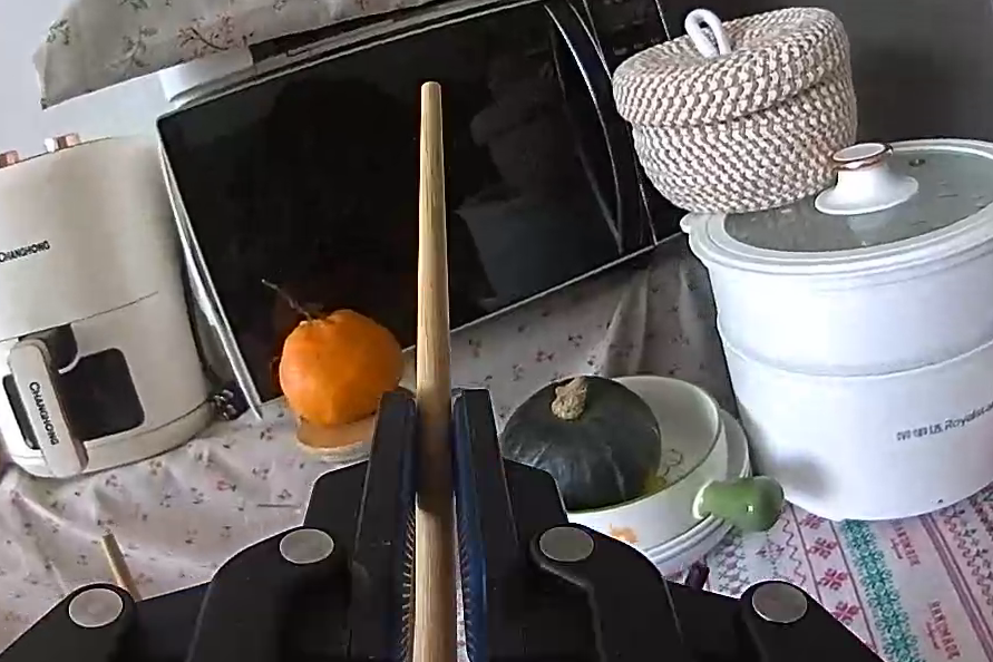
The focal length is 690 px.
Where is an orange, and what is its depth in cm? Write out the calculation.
Location: (340, 368)
Edges: (330, 311), (351, 424)
Size in the image = √((351 - 330)² + (424 - 311)²) = 115 px
True size ≈ 7.2 cm
Depth = focal length × true size / size in the image = 690 × 7.2 / 115 = 43.2 cm
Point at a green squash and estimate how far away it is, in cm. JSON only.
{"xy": [585, 440], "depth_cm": 37.1}
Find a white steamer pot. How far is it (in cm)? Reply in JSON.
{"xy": [880, 346], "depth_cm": 28.2}
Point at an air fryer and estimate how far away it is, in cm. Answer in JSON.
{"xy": [67, 312], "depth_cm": 51.9}
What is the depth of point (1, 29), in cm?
70.7
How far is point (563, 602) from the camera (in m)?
0.07
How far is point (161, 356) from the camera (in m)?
0.57
